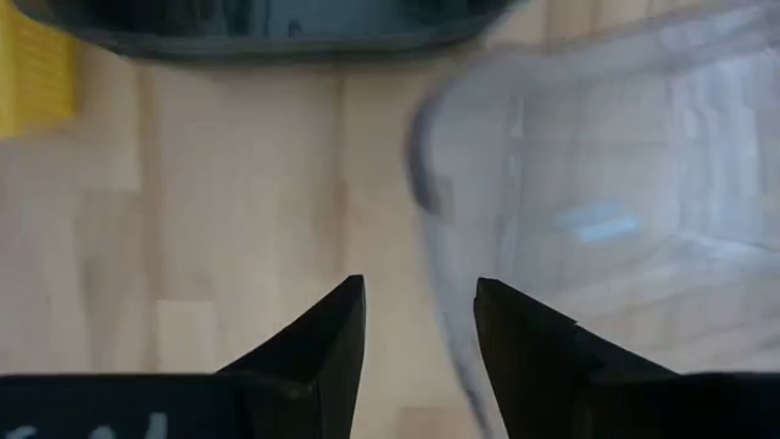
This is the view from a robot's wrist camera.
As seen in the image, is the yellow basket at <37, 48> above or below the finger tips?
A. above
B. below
A
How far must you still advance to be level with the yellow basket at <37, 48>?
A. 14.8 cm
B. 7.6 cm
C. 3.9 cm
A
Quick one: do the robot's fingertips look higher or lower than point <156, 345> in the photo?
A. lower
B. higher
B
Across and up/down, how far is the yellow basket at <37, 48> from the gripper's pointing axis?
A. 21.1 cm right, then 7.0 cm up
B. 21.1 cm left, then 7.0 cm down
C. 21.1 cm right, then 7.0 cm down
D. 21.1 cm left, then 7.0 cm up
D
